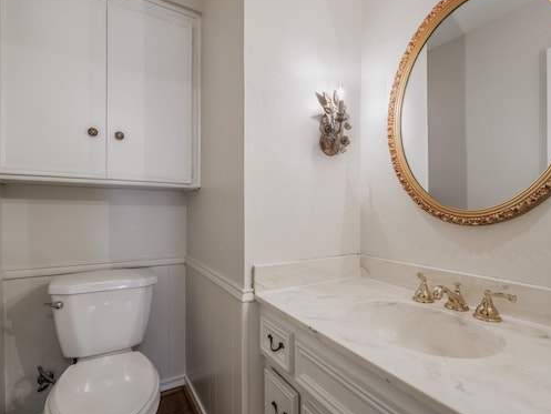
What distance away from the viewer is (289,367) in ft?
3.12

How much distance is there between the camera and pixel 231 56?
4.30 feet

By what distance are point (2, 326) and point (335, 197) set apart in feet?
5.93

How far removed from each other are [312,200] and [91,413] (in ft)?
3.95

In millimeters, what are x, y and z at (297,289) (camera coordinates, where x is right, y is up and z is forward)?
(103, -355, 1230)

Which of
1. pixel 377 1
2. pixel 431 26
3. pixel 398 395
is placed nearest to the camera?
pixel 398 395

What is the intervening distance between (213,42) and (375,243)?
1325 millimetres

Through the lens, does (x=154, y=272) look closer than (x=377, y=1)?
No

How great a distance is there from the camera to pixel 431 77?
1157mm

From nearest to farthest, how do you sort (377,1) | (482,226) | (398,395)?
(398,395) → (482,226) → (377,1)

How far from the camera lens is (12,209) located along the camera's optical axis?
1.60 meters

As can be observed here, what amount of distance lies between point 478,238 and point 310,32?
3.72 ft

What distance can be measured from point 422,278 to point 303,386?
1.92ft

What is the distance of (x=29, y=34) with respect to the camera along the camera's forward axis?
1403 mm

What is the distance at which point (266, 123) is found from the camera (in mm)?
1214

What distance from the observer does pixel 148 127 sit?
163cm

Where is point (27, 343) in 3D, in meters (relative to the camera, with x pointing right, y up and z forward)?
(-1.30, -0.72, 1.63)

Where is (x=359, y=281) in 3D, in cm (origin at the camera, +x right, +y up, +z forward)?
(41, -36, 135)

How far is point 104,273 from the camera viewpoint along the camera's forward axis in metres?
1.60

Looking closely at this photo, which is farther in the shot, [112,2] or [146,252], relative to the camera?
[146,252]

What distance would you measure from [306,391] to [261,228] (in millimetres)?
600

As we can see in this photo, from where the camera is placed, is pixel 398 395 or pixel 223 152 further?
pixel 223 152

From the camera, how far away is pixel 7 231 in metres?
1.59
